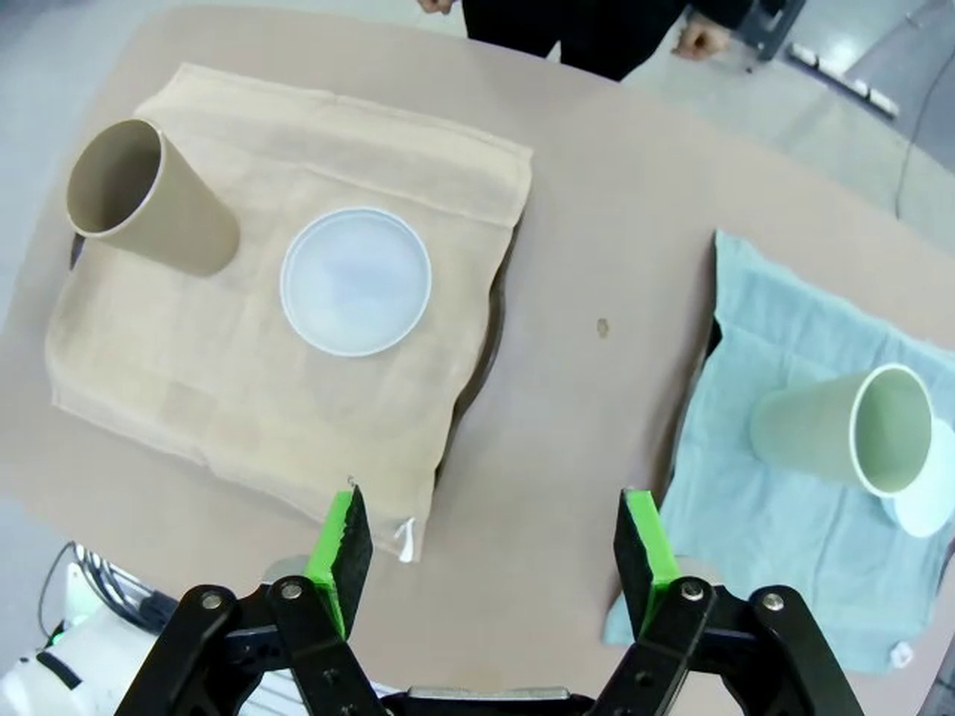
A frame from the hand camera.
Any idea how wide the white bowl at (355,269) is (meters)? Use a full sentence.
Side to side, the width of the white bowl at (355,269) is about 0.119 meters.
